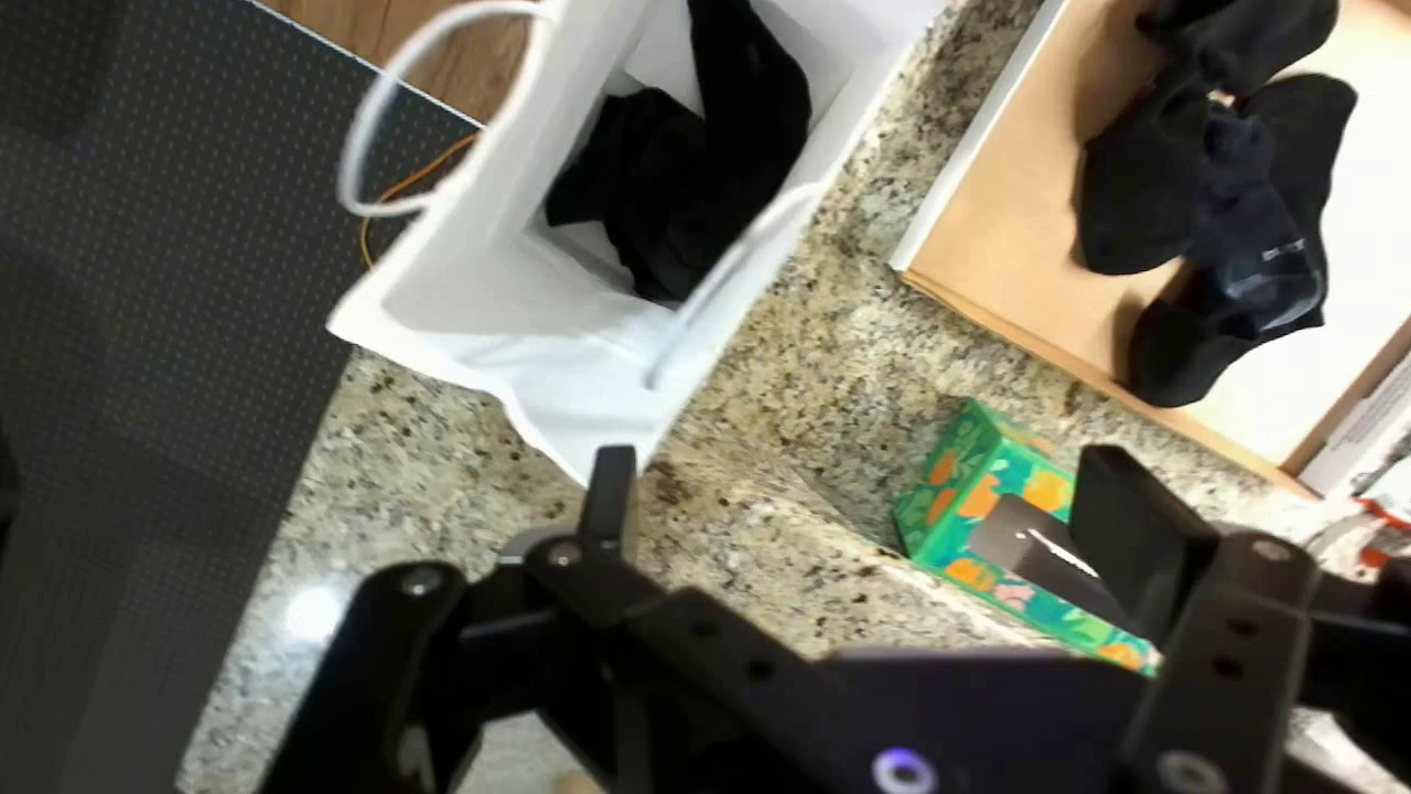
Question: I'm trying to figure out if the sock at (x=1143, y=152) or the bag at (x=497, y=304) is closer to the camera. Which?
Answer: The bag

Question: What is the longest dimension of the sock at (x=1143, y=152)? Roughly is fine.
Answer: ~137 millimetres

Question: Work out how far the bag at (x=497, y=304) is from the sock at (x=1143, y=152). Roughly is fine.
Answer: ~462 millimetres

